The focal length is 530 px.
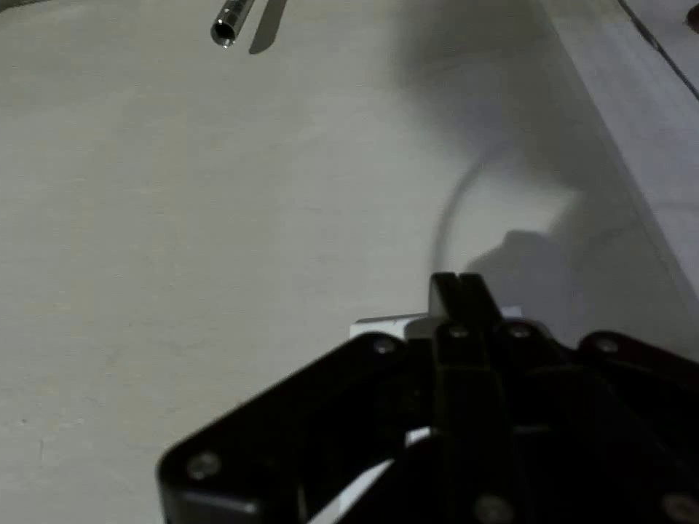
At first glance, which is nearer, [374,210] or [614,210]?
[614,210]

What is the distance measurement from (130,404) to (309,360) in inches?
3.48

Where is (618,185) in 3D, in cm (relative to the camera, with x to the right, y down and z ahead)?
(14.5, -4.1, 28.4)

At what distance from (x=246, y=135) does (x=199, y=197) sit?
73 mm

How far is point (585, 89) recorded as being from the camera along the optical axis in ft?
1.167

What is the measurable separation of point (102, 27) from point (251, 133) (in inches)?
15.58

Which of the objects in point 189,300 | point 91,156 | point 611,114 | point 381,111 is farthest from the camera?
point 91,156

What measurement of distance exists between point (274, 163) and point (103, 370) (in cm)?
17.6

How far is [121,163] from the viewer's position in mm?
426

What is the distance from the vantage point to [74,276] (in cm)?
33.8

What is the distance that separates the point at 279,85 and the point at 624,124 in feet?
0.900

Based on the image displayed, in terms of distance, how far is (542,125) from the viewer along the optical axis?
337mm

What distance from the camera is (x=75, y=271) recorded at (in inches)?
13.44

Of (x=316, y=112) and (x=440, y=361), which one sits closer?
(x=440, y=361)

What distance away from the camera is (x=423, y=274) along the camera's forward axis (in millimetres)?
271

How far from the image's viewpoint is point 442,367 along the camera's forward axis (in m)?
0.107

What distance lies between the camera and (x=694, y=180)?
0.272 meters

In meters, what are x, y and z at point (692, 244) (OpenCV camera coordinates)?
(0.160, -0.008, 0.244)

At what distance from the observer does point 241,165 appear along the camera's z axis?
384 mm

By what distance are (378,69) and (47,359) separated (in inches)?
12.57

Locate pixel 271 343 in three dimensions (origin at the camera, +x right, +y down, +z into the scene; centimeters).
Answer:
(-3.8, 4.0, 26.4)

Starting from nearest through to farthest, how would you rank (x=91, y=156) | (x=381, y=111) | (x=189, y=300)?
(x=189, y=300), (x=381, y=111), (x=91, y=156)

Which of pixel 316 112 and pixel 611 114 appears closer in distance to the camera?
pixel 611 114
